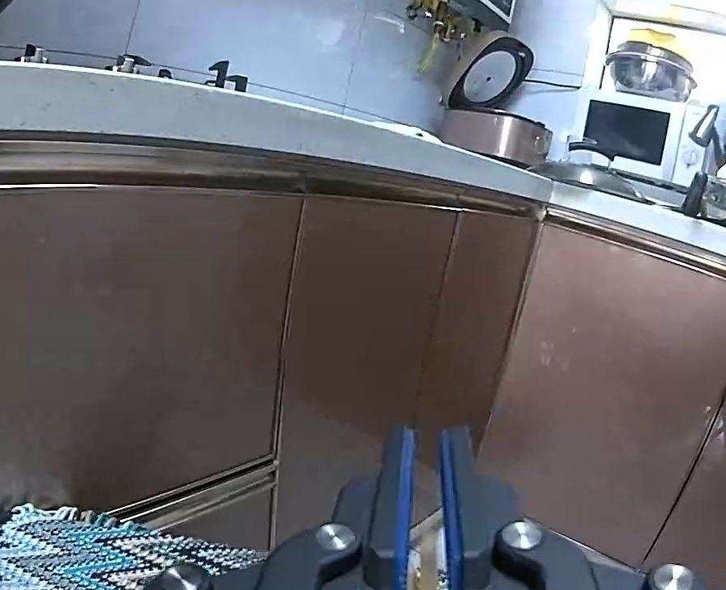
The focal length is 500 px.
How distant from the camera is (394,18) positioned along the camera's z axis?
3.969ft

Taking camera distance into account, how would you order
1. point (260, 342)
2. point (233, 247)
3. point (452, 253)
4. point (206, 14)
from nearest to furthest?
point (233, 247), point (260, 342), point (452, 253), point (206, 14)

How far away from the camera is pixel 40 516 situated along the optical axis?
0.31m

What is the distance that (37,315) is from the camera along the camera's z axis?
0.31 meters

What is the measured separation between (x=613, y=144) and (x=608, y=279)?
0.66 m

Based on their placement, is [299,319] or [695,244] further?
[695,244]

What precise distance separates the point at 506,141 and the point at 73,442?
3.996ft

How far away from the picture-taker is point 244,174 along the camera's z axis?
1.357ft

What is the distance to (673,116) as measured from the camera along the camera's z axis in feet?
3.68

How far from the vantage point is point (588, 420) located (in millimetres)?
881

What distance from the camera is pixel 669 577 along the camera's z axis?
0.208 ft

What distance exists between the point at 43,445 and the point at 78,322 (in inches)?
4.31

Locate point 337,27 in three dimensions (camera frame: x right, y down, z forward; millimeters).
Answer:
(-79, -656, 1097)

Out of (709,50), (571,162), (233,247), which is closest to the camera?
(233,247)

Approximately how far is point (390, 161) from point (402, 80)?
0.91 meters

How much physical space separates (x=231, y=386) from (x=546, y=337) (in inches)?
26.41

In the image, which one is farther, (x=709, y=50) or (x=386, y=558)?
(x=709, y=50)

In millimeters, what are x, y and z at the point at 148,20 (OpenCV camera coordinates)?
(-422, -513, 770)

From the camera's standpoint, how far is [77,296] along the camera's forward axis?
0.33 metres

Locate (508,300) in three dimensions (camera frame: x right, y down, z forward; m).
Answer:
(0.279, 0.010, 0.923)

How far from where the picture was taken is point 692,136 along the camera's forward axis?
3.006 ft

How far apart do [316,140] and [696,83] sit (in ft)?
4.46
